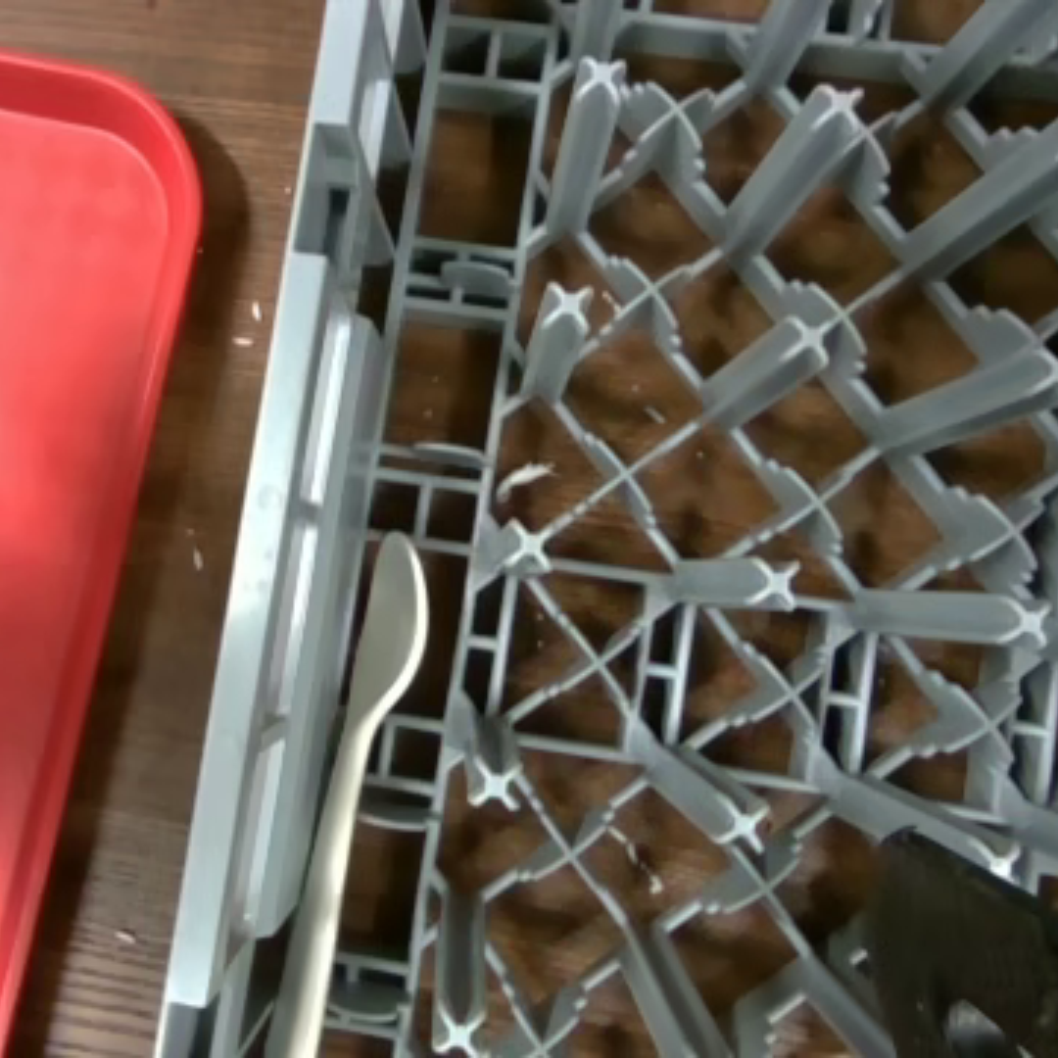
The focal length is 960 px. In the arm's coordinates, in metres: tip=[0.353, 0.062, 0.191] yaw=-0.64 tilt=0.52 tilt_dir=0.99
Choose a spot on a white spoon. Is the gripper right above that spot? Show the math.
White spoon: pixel (392, 645)
Where the gripper would land: (436, 699)
Offset right in the picture ≈ -0.013 m
Offset up in the picture ≈ 0.017 m
Picture right, in the arm's axes = (cos(yaw), sin(yaw)) = (cos(-0.64), sin(-0.64)) = (0.802, -0.597)
Picture up, in the arm's axes = (-sin(yaw), cos(yaw)) = (0.597, 0.802)
Move = offset right · picture right + offset up · picture up = -0.013 · (0.802, -0.597) + 0.017 · (0.597, 0.802) = (0.000, 0.021) m
Goal = tip + move = (0.353, 0.062) + (0.000, 0.021) = (0.353, 0.083) m
Distance to move = √(0.000² + 0.021²) = 0.021 m
Lined up (within 0.02 m)? 0.021 ≥ 0.02, so no
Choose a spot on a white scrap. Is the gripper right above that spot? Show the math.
White scrap: pixel (533, 471)
Where the gripper would land: (436, 699)
Offset right in the picture ≈ 0.029 m
Offset up in the picture ≈ 0.069 m
Picture right, in the arm's axes = (cos(yaw), sin(yaw)) = (cos(-0.64), sin(-0.64)) = (0.802, -0.597)
Picture up, in the arm's axes = (-sin(yaw), cos(yaw)) = (0.597, 0.802)
Move = offset right · picture right + offset up · picture up = 0.029 · (0.802, -0.597) + 0.069 · (0.597, 0.802) = (0.064, 0.038) m
Goal = tip + move = (0.353, 0.062) + (0.064, 0.038) = (0.417, 0.100) m
Distance to move = √(0.064² + 0.038²) = 0.074 m
Lined up (within 0.02 m)? 0.074 ≥ 0.02, so no
